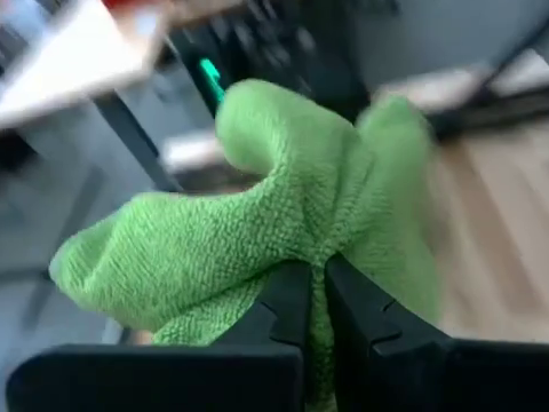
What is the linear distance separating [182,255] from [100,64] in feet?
4.966

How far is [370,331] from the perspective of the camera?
0.062 meters

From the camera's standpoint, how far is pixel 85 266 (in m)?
0.128

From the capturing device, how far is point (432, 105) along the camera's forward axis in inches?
25.76

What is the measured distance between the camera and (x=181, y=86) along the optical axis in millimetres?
2983

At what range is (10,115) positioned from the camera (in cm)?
133.9

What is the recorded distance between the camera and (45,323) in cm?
179.8

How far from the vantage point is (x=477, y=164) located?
550 millimetres

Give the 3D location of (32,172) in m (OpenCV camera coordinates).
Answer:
(-1.826, -0.254, 2.812)

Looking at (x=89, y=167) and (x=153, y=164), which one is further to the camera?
(x=89, y=167)

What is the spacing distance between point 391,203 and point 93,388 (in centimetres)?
10.7

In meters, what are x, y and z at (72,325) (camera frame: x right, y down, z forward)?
(-0.945, 0.561, 1.735)

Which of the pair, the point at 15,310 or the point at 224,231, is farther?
the point at 15,310

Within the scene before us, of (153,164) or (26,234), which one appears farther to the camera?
(26,234)

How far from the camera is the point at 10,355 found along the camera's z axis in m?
1.733

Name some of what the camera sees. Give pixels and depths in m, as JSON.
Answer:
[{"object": "green towel", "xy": [308, 245], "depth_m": 0.101}]

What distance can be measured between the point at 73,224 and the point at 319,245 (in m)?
2.462

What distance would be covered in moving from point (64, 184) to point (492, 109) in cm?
268.1
